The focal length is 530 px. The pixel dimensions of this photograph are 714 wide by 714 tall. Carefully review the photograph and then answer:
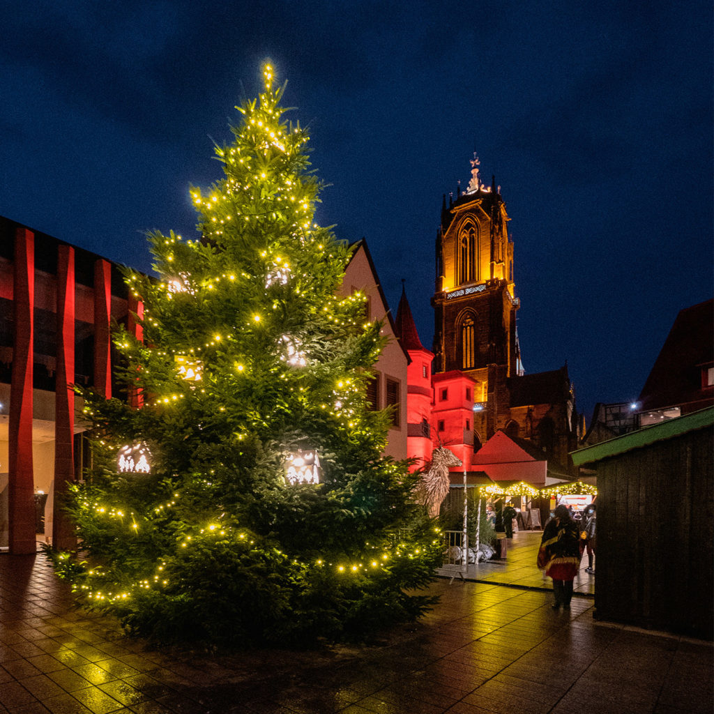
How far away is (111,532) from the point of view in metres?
7.46

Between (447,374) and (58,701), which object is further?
(447,374)

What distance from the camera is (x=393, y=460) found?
862 cm

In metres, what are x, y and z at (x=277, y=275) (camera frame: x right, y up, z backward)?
(-1.29, 1.34, -8.62)

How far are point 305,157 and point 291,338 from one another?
340 cm

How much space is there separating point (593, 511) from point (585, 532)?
1.97 metres

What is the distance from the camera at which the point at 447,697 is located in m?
5.61

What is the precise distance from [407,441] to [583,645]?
19275 mm

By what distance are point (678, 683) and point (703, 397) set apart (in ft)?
56.7

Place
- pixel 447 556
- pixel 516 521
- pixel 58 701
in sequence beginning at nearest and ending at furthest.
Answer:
pixel 58 701
pixel 447 556
pixel 516 521

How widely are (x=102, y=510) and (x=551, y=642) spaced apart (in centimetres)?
688

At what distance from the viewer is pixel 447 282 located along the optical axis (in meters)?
73.9

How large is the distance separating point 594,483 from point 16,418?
70.1 ft

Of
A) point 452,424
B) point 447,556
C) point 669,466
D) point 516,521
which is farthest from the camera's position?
point 452,424

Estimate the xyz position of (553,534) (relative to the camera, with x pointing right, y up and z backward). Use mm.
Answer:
(3961, -3569, -10625)

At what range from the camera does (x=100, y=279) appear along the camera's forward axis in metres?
18.8

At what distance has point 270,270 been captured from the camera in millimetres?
8453

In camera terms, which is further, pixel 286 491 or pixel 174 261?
pixel 174 261

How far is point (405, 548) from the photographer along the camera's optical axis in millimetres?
8406

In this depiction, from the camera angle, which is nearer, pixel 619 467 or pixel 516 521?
pixel 619 467

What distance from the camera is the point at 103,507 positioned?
7828mm

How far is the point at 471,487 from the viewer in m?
17.3

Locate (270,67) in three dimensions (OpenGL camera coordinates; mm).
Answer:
(-1576, 5304, -9672)
